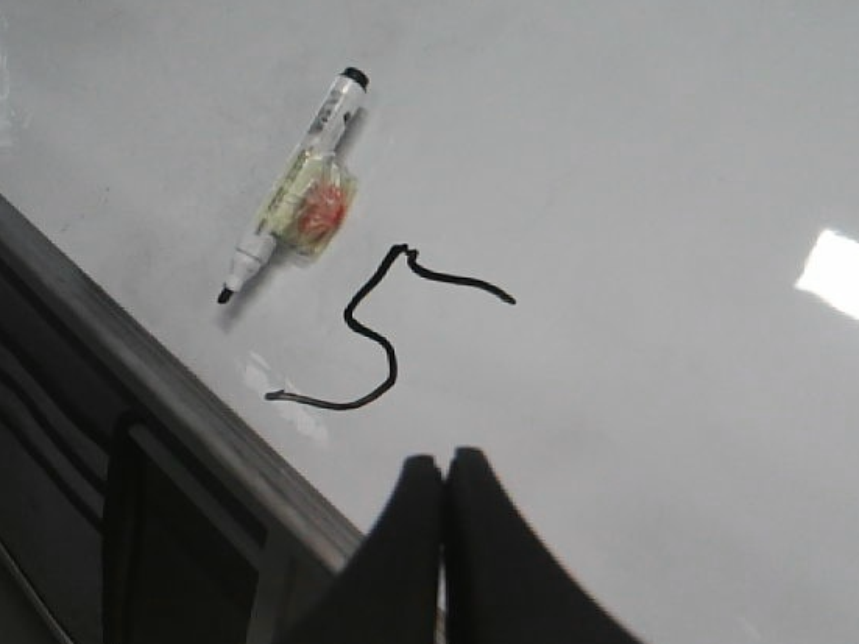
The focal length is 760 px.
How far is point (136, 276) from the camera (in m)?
0.40
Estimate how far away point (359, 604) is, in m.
0.07
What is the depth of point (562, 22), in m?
0.38
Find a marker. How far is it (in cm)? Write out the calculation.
Location: (301, 212)
Edge pixels: (277, 180), (342, 218)
Size in the image = √((342 - 277)² + (218 - 180)²) = 75 px
True size ≈ 3.6 cm
Distance from the camera = focal length · true size / size in the image = 760 · 3.6 / 75 = 36.5 cm
